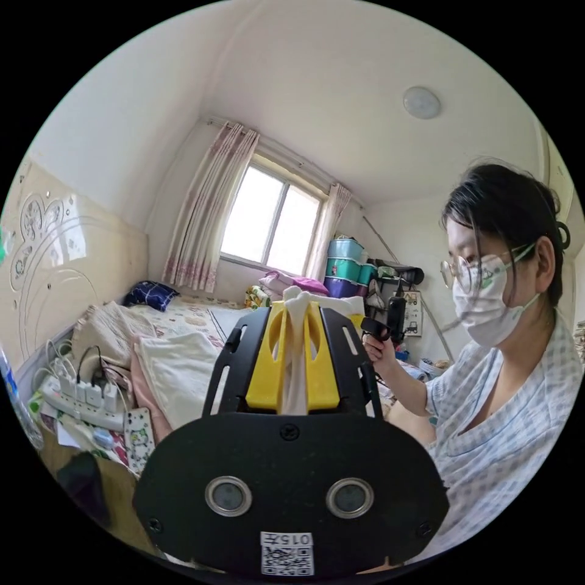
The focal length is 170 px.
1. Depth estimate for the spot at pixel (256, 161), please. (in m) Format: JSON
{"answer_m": 2.008}
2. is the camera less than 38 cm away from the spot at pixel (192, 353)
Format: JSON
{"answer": false}
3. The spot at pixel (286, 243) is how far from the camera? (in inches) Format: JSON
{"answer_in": 109.1}
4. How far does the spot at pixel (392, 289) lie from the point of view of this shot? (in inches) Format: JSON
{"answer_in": 99.5}
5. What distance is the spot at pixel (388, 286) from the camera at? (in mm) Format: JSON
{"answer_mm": 2607}
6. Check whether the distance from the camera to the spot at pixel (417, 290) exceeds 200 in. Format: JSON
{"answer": false}
